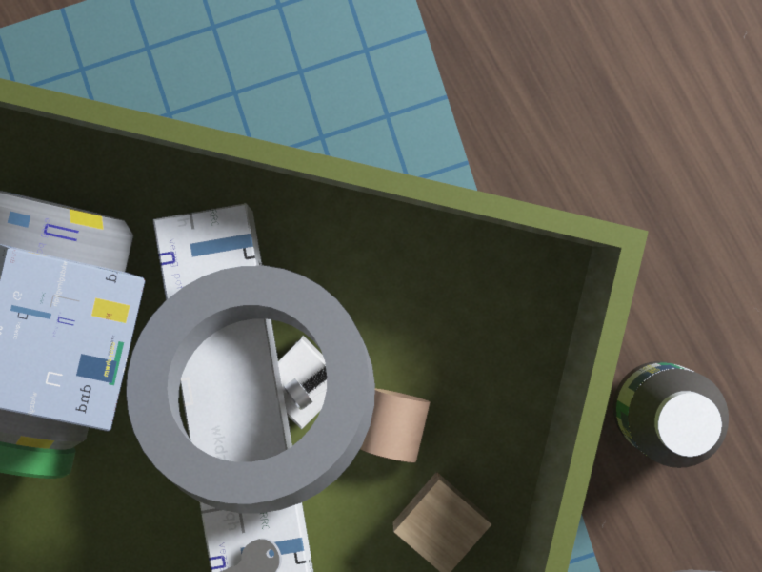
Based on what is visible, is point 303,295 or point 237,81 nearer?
point 303,295

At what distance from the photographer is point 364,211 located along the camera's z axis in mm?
1082

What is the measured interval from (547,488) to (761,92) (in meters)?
0.239

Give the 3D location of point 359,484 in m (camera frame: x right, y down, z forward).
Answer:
(-0.011, 0.104, 1.086)

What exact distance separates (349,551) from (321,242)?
0.162 m

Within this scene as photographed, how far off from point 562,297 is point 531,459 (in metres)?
0.085

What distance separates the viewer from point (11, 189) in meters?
1.080

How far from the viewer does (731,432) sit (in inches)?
43.04

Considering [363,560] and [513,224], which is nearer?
[513,224]

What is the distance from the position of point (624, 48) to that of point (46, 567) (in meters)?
0.405

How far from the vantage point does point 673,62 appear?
3.570 feet

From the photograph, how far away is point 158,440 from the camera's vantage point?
973mm

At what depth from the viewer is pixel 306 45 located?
108.3 cm

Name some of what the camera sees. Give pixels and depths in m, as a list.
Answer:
- cube [441, 523]: 1.052 m

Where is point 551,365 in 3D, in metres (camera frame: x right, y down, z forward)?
(0.089, 0.041, 1.085)

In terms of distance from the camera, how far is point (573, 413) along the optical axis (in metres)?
1.001

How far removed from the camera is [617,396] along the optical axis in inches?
42.53

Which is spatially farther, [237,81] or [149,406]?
[237,81]
